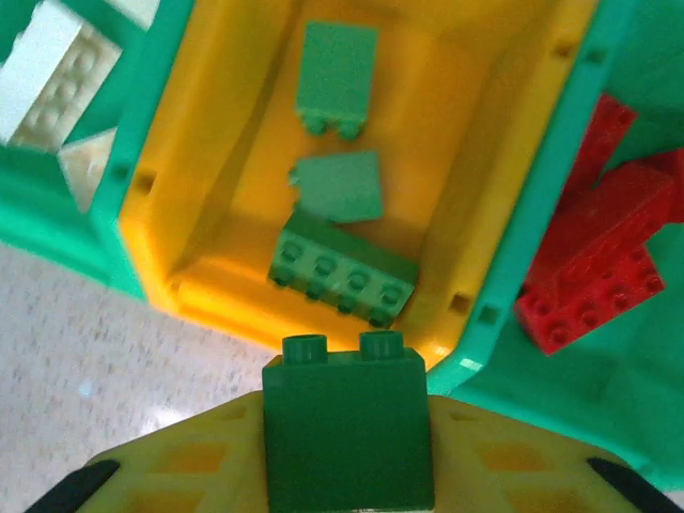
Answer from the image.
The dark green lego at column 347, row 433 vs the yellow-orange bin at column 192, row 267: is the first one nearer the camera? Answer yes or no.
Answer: yes
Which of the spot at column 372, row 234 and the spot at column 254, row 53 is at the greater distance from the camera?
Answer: the spot at column 372, row 234
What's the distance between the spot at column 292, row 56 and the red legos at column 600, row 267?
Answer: 17.3 cm
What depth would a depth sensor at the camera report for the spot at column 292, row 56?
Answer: 20.4 cm
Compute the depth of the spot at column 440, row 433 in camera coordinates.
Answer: 7.2 cm
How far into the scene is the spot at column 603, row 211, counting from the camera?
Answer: 17.0 cm
